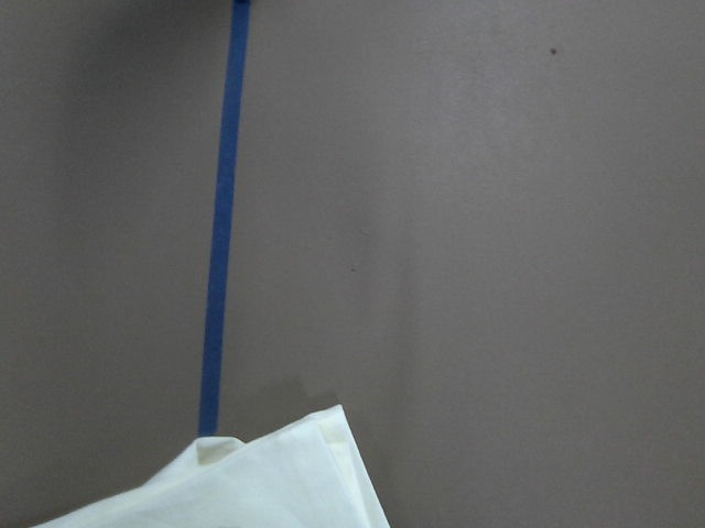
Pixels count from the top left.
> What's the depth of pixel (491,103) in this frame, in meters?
roughly 0.299 m
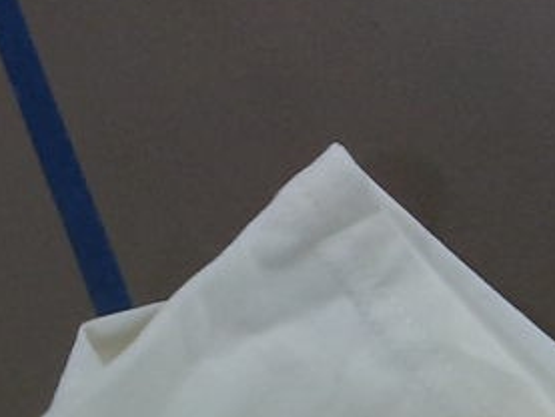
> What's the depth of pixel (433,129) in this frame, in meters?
roughly 0.224 m
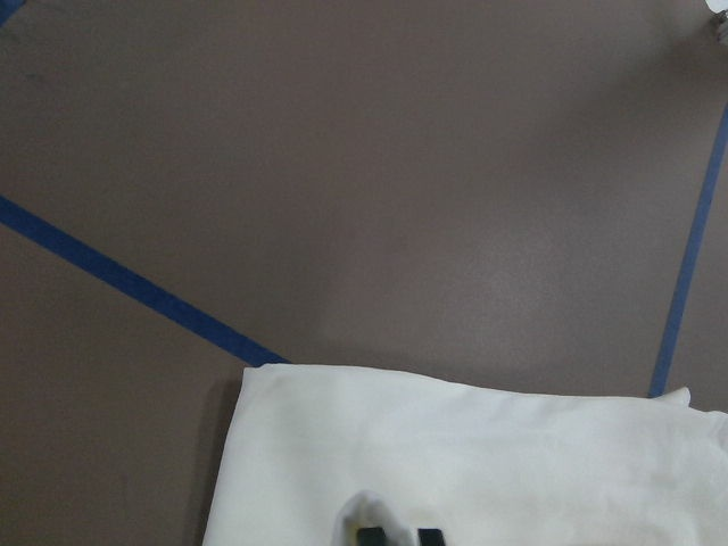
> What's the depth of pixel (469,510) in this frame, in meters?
roughly 0.238 m
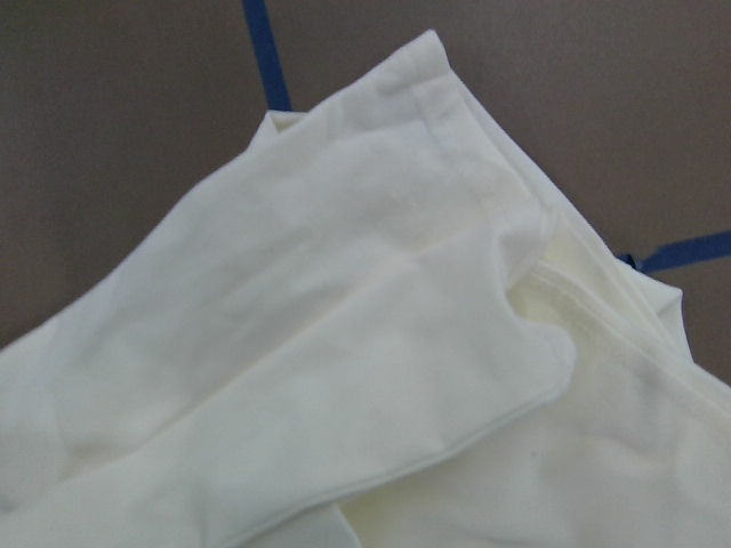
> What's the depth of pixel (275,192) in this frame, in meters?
roughly 0.209 m
